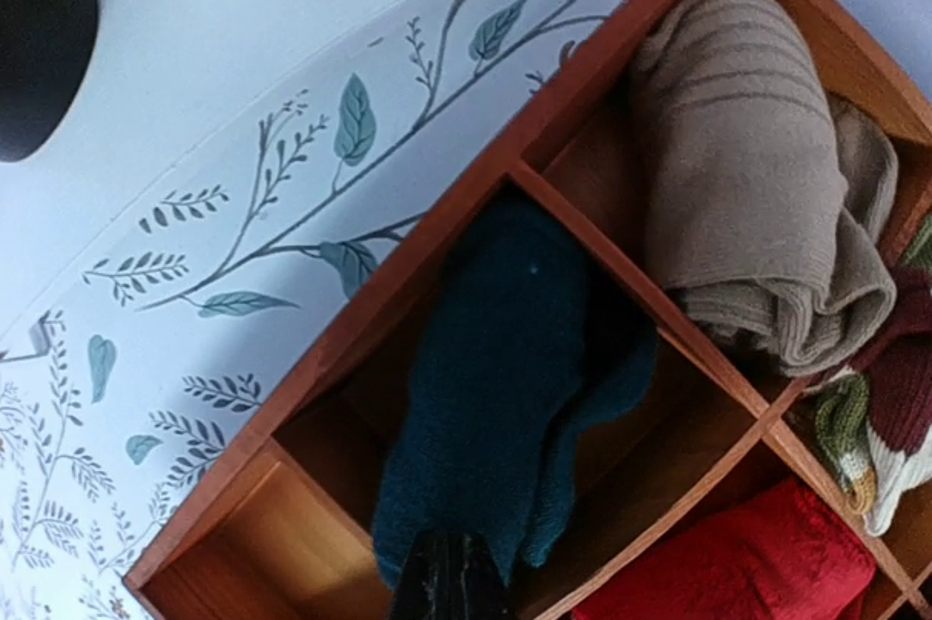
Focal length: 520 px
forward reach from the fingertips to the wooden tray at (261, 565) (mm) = 47
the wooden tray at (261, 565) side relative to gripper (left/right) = left
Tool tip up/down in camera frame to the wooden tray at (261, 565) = down
